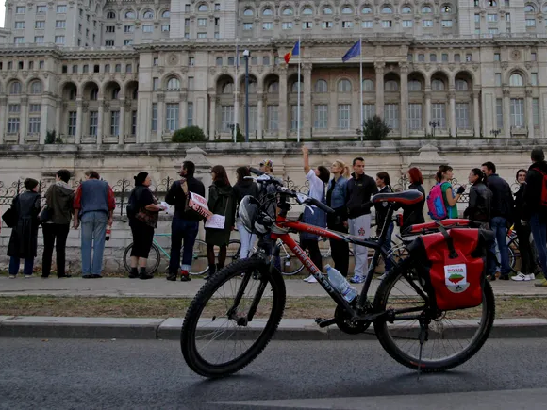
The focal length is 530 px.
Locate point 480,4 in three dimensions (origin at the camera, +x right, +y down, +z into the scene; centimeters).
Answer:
(2952, -2881, 7242)

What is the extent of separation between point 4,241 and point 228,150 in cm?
924

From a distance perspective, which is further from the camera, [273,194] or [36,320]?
[36,320]

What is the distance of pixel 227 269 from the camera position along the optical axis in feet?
11.2

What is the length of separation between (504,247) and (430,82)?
5912cm

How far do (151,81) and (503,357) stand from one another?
68.7 m

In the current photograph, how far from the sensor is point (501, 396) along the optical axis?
2887mm

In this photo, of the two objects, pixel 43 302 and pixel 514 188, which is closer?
pixel 43 302

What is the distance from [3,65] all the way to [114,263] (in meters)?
75.4

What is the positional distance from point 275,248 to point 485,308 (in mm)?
1497

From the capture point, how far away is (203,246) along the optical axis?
10617mm

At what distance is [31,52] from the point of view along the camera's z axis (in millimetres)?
74503

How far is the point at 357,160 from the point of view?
782 cm

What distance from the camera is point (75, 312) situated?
18.8ft

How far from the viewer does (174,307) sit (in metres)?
5.92

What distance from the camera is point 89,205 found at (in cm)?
969

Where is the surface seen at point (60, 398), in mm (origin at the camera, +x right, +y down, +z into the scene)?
(-1209, 1121, 3314)

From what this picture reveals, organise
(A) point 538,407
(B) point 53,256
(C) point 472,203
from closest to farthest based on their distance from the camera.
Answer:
(A) point 538,407, (C) point 472,203, (B) point 53,256

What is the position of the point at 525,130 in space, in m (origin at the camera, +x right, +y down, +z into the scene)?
(30.53, -9.08, 60.67)

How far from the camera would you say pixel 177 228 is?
360 inches

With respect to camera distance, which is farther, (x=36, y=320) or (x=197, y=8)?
(x=197, y=8)

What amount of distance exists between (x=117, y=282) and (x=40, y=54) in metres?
73.8

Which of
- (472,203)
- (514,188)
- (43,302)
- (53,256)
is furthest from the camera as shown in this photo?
(514,188)
